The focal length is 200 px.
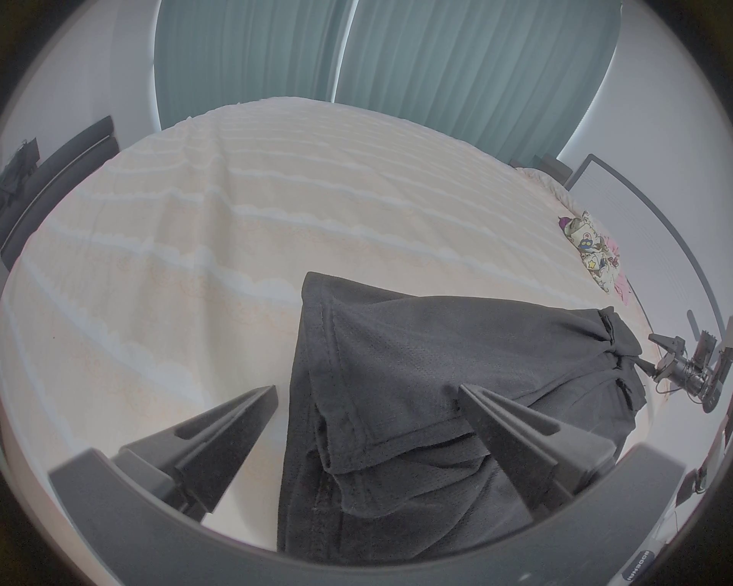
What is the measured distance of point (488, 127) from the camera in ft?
3.37

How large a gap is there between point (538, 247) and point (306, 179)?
396 mm

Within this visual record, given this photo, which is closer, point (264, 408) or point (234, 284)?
point (264, 408)

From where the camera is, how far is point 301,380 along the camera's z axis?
93mm

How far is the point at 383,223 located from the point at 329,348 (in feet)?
0.46

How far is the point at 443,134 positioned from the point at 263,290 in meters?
1.21

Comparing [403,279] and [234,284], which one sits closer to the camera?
[234,284]

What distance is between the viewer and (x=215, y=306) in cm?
10.1

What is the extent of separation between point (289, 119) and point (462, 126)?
1.32 metres

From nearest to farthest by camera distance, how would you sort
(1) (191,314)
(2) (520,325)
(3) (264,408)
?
(3) (264,408)
(1) (191,314)
(2) (520,325)

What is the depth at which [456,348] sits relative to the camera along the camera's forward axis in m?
0.12

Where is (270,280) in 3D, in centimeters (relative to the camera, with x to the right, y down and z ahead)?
(-6.4, -0.8, 12.5)

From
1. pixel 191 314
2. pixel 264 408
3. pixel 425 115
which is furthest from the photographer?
pixel 425 115

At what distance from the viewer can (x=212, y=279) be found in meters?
0.11

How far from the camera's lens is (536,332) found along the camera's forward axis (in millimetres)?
142

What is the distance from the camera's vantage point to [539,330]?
0.472 feet

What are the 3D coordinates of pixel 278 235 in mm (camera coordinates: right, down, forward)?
(-71, -46, 149)

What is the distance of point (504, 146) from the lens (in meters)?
1.12

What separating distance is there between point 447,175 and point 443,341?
37.7cm

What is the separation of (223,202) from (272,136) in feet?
0.86

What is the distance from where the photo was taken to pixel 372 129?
475 millimetres

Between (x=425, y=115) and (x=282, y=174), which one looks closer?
(x=282, y=174)

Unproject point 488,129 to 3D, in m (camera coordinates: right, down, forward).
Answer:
(0.890, -1.195, 1.033)
